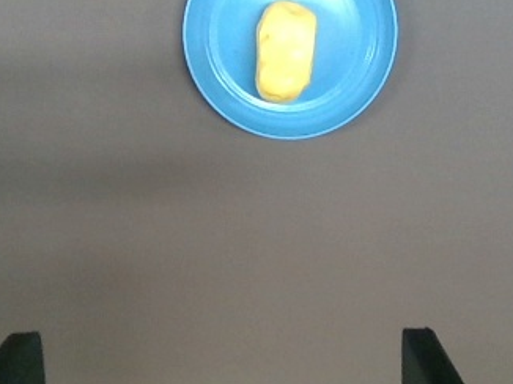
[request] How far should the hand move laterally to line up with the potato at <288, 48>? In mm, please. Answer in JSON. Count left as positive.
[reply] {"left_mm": -37}
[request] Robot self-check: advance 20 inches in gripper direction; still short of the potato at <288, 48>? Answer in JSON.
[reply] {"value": false}
